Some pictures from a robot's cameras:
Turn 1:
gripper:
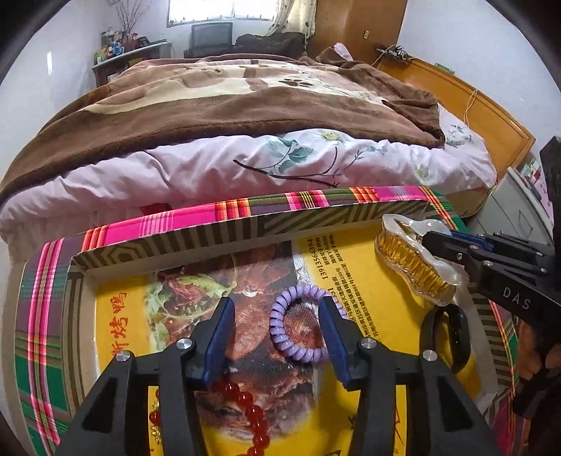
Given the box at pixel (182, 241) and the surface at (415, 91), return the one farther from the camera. The surface at (415, 91).
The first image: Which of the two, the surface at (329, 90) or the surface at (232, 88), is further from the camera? The surface at (329, 90).
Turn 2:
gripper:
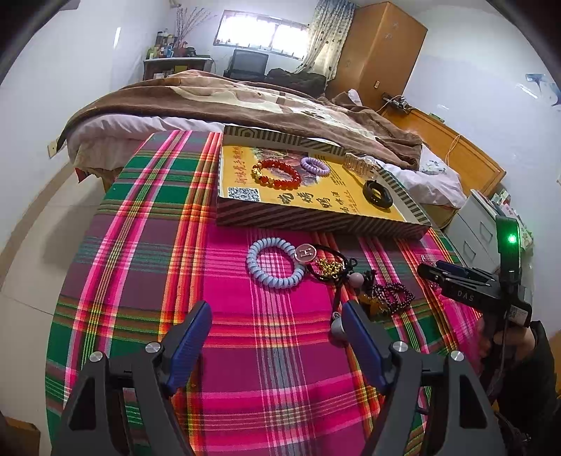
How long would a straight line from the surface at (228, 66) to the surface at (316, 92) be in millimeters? Approx. 1120mm.
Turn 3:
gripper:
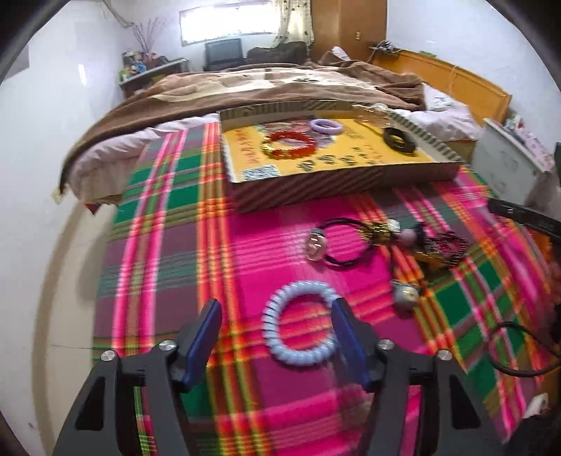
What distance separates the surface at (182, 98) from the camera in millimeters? Approx. 623mm.
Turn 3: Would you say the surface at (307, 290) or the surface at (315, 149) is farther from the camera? The surface at (315, 149).
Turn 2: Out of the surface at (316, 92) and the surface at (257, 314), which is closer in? The surface at (257, 314).
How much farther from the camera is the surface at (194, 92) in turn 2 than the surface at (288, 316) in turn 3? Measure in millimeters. 535mm.
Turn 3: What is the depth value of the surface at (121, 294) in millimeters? Approx. 140mm.
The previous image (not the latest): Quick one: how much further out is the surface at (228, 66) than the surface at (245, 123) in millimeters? Approx. 1273mm.
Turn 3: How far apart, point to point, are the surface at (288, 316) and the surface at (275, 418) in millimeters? Approx. 66mm.
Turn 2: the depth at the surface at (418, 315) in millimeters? Approx. 199mm.
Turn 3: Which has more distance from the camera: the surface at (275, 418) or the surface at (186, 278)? The surface at (186, 278).
